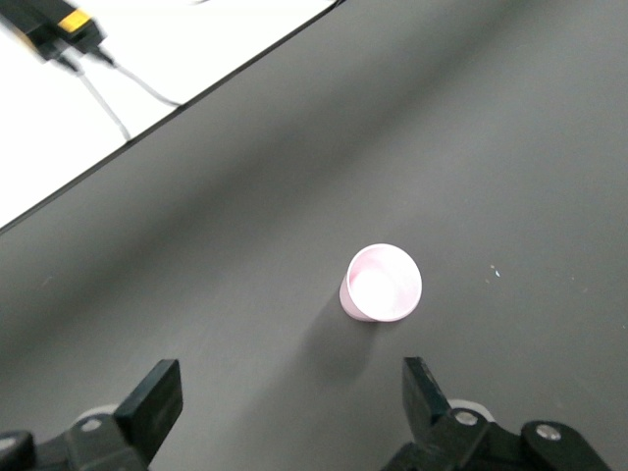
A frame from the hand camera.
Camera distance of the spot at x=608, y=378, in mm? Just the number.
463
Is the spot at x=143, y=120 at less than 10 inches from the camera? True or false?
False.
